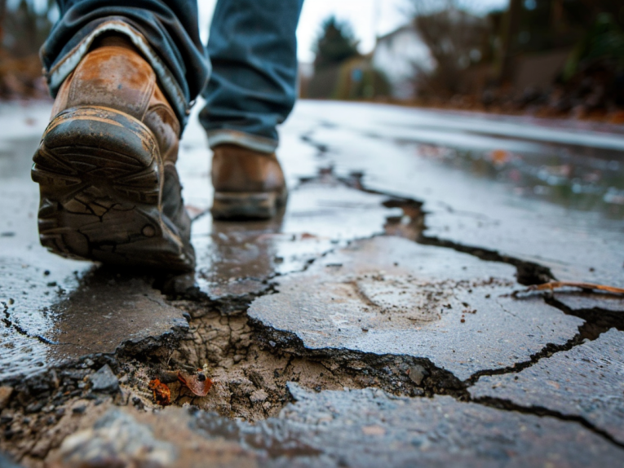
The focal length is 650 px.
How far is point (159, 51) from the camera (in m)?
0.56
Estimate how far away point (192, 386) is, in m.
0.48
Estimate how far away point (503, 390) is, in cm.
43.6
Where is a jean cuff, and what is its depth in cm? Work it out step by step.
Pixel: (141, 45)
Opposite edges: (69, 51), (191, 103)
Size in pixels = sqrt((191 - 69)^2 + (103 - 51)^2) = 133 px
Real size: about 11.4 cm
Depth = focal length * real size / size in pixels = 650 * 11.4 / 133 = 55.7 cm
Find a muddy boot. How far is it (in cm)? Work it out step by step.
Pixel: (113, 166)
Opposite edges: (99, 41), (123, 264)
Size in pixels = sqrt((123 - 99)^2 + (264 - 41)^2) = 224 px
Real size: about 18.1 cm
Depth = focal length * real size / size in pixels = 650 * 18.1 / 224 = 52.5 cm
